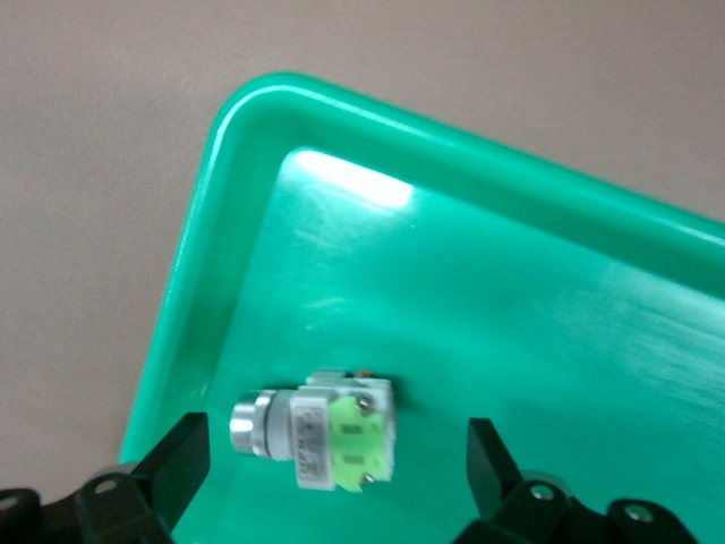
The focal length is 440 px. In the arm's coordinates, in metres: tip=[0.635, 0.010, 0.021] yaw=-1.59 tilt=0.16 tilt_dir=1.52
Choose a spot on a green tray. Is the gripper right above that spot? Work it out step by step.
Green tray: at (543, 328)
Where the gripper would land: (338, 442)
Error right in the picture: about 0.077 m
Error up in the picture: about 0.040 m
Picture right, in the arm's axes = (cos(yaw), sin(yaw)) = (cos(-1.59), sin(-1.59)) = (-0.019, -1.000)
Picture up, in the arm's axes = (-sin(yaw), cos(yaw)) = (1.000, -0.019)
Move = error right * picture right + error up * picture up = 0.077 * (-0.019, -1.000) + 0.040 * (1.000, -0.019) = (0.039, -0.078) m
Goal = tip + move = (0.635, 0.010) + (0.039, -0.078) = (0.674, -0.068) m
Length of the move = sqrt(0.039^2 + (-0.078)^2) = 0.087 m
Lined up (within 0.02 m)? 0.087 >= 0.02, so no
